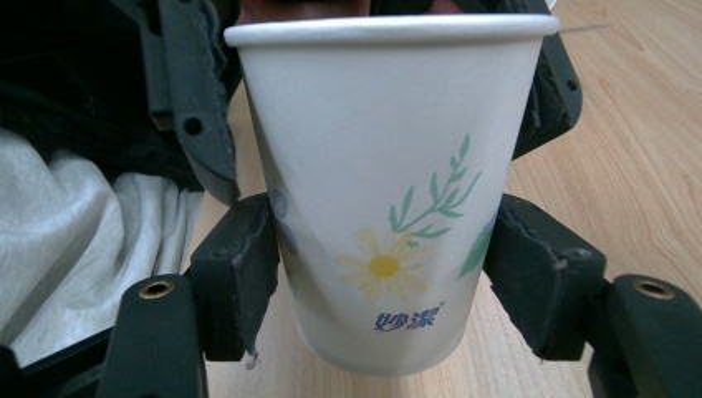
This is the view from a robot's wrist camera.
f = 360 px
Prompt: Are the camera and the cup @ (389,191) separated by more than 10 cm?
Response: No.

Prompt: Are the camera and the spot at pixel (42,128) separated by more than 40 cm?
Response: No.

Prompt: Are the camera and the spot at pixel (479,378) separated by more than 37 cm?
Response: No.

Prompt: Are the camera and the spot at pixel (207,330) separated by more than 15 cm?
Response: No.

Prompt: Are the camera and the spot at pixel (371,347) separated by more than 4 cm?
Response: Yes.

